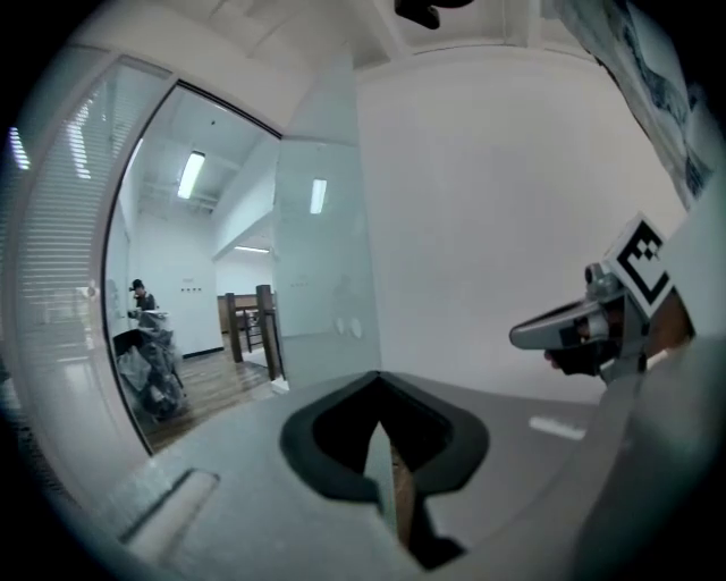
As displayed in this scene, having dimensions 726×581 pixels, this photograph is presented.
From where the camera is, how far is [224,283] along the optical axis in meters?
3.118

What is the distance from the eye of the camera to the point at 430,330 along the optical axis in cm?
24.9

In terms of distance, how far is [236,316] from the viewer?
2.412 meters

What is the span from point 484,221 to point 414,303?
15.6 centimetres

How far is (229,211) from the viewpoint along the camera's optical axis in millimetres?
2229

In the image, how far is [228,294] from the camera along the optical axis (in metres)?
2.372

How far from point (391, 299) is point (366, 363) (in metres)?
0.151

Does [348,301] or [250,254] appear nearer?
[348,301]

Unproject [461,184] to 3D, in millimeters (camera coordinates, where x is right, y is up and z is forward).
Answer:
(131, 146, 205)

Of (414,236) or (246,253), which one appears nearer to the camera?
(414,236)

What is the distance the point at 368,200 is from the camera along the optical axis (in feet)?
1.019

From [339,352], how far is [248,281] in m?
4.318

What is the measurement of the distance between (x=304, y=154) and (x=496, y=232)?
69.6 cm

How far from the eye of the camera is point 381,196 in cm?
29.2

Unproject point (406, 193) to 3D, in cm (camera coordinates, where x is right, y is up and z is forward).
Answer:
(6.3, 15.6, 26.0)

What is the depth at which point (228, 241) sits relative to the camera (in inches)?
89.41

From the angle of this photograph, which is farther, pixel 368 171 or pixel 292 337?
pixel 292 337

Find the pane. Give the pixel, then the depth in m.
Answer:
(322, 260), 0.433 m
